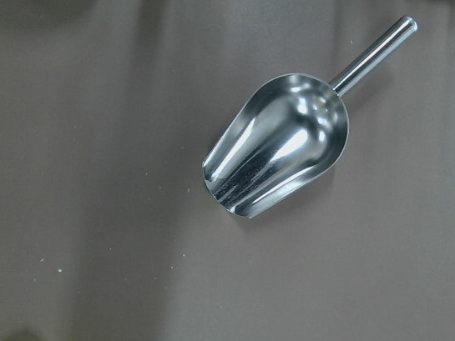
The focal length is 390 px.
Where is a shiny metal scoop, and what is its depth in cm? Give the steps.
Pixel: (286, 137)
Opposite edges: (220, 202), (406, 16)
Size in the image = sqrt((406 - 220)^2 + (202 - 16)^2) = 263 px
True size ≈ 23.7 cm
Depth = focal length * true size / size in the image = 390 * 23.7 / 263 = 35.1 cm
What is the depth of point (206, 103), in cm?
38.3
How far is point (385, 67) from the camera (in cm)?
39.5
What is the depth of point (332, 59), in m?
0.393
